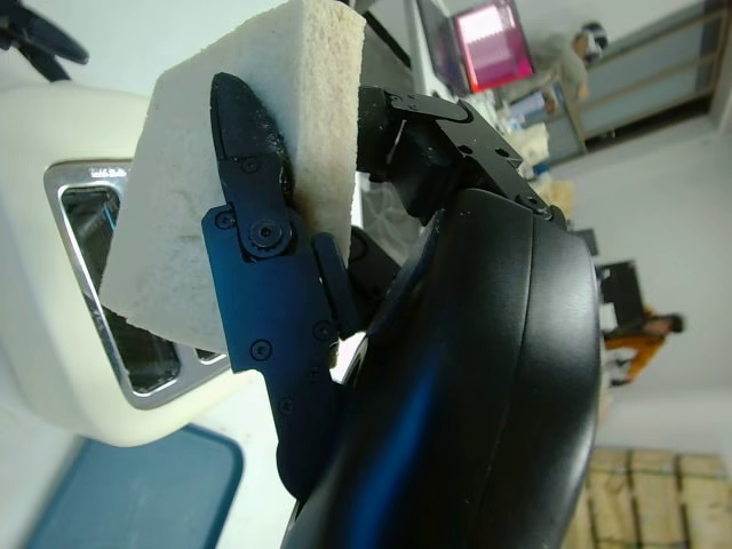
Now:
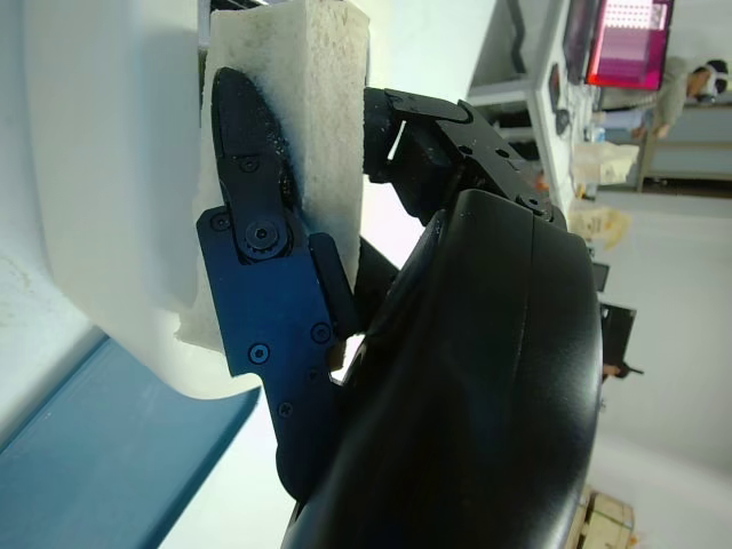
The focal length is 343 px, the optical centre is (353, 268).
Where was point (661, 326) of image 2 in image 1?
[663, 263]
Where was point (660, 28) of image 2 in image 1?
[512, 25]
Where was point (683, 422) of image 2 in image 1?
[728, 345]
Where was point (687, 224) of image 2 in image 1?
[640, 164]
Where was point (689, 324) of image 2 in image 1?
[686, 251]
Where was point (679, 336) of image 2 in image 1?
[684, 266]
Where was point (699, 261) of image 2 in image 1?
[666, 191]
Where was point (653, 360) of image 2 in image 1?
[672, 298]
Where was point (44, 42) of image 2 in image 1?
out of view
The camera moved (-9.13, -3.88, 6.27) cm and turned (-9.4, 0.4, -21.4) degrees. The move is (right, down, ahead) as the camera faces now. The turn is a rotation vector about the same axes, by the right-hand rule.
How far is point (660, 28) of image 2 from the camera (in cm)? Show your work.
Match in image 1: (512, 25)
Lens distortion: too large to triangulate
Depth ≈ 112.4 cm
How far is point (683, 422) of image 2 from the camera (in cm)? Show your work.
Match in image 1: (728, 345)
Lens distortion: too large to triangulate
Depth ≈ 279.5 cm
